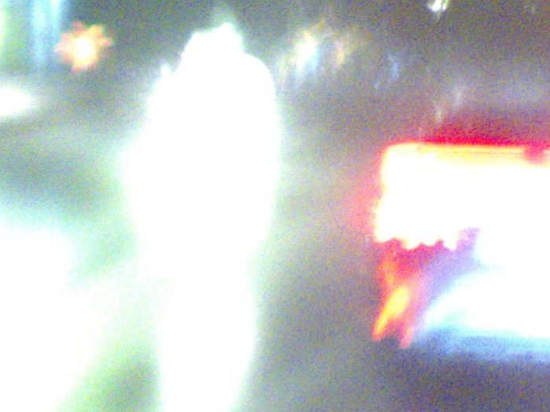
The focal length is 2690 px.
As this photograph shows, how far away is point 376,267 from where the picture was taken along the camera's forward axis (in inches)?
493

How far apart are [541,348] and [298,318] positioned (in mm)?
1134

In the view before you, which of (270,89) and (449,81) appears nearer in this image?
(449,81)

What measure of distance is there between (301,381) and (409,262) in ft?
2.50

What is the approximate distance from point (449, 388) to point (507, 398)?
288 millimetres

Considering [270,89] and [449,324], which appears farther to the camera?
[270,89]

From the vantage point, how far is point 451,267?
12479 mm

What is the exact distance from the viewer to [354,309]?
12557mm

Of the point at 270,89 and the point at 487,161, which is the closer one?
the point at 487,161

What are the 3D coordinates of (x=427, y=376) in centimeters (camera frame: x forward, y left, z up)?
(1257, -71, -79)

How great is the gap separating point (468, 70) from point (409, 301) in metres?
1.10

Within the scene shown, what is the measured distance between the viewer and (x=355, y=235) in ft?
41.0

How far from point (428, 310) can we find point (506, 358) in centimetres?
42

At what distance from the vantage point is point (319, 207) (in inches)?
499

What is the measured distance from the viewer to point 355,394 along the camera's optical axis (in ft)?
41.2

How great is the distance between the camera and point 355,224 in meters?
12.6

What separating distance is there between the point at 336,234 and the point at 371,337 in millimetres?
501

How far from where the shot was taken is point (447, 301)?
12.5 m

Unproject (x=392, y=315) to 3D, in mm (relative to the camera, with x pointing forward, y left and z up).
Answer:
(12494, -547, -503)

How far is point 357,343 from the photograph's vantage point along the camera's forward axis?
1254 cm

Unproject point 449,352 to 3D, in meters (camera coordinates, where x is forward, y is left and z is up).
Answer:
(12.54, -0.81, -0.68)
